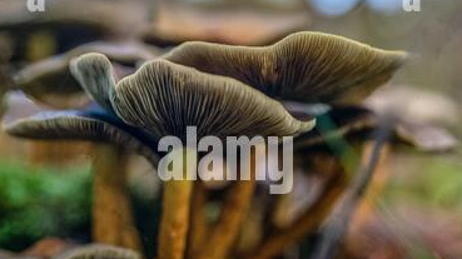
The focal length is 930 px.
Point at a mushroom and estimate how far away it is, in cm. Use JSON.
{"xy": [158, 119], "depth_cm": 23.3}
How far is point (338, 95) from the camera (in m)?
0.25
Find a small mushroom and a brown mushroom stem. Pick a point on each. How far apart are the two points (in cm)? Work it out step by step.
Small mushroom: at (297, 66), depth ≈ 23.1 cm
Brown mushroom stem: at (115, 234), depth ≈ 26.7 cm
Offset across the image ≈ 6.6 cm
Depth offset = 26.7 - 23.1 = 3.6 cm
Straight-line distance = √(offset across the image² + depth offset²) = √(6.6² + 3.6²) = 7.5 cm
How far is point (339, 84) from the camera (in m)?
0.24
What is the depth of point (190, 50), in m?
0.22
